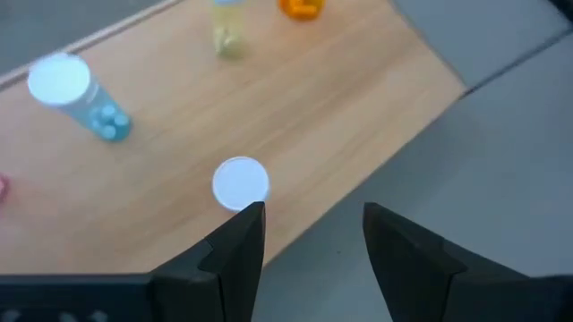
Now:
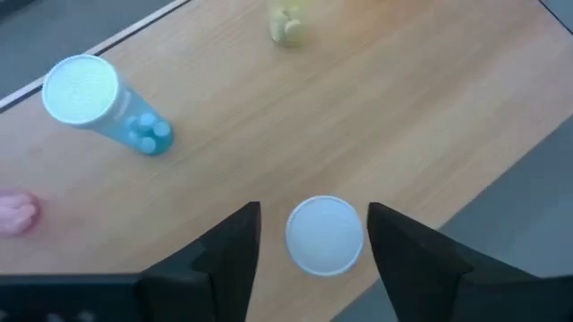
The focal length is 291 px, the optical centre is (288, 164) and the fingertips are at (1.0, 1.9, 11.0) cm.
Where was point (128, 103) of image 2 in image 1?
[96, 94]
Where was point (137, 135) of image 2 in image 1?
[100, 123]
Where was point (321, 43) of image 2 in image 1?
[255, 55]
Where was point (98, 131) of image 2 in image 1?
[69, 114]
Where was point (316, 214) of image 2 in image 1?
[235, 171]
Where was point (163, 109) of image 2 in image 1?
[124, 103]
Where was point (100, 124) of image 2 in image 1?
[73, 108]
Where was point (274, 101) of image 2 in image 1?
[216, 99]
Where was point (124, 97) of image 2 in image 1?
[94, 87]
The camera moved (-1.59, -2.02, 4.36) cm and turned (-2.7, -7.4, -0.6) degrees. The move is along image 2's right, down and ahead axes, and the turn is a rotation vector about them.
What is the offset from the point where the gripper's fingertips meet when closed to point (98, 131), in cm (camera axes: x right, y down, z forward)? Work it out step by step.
Same point in image 1: (69, 114)
Lens distortion: small
With the camera's turn undone = (69, 114) rotated by (2.7, 7.4, 0.6) degrees = (122, 102)
Shift in y = 102 - 131 = -29 px
Pixels from centre = 102 - 164 = -62 px
Depth = (focal length * move down - pixels from centre * move ahead) / shift = (291 * (-2.02) - (-62) * 4.36) / (-29) = (-587.82 - (-270.32)) / (-29) = -317.5 / (-29) = 10.9 cm
Right of the camera = (x - centre x) * depth / focal length = (98 - 288) * 10.9 / 291 = -7.1 cm
Down from the camera = (y - centre y) * depth / focal length = (131 - 164) * 10.9 / 291 = -1.2 cm
Offset = (right, down, depth) - fingertips = (-7.1, -1.2, 10.9) - (1.0, 1.9, 11.0) = (-8.1, -3.1, -0.1) cm
Between the fingers? no
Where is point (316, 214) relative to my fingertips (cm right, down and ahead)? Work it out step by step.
Same point in image 1: (235, 171)
Lens distortion: small
With the camera's turn undone = (235, 171) rotated by (2.7, 7.4, 0.6) degrees = (273, 157)
Shift in y = 157 - 214 = -57 px
Pixels from centre = 157 - 164 = -7 px
Depth = (focal length * move down - pixels from centre * move ahead) / shift = (291 * (-2.02) - (-7) * 4.36) / (-57) = (-587.82 - (-30.52)) / (-57) = -557.3 / (-57) = 9.8 cm
Right of the camera = (x - centre x) * depth / focal length = (316 - 288) * 9.8 / 291 = 0.9 cm
Down from the camera = (y - centre y) * depth / focal length = (214 - 164) * 9.8 / 291 = 1.7 cm
Offset = (right, down, depth) - fingertips = (0.9, 1.7, 9.8) - (1.0, 1.9, 11.0) = (-0.1, -0.2, -1.2) cm
Between the fingers? yes
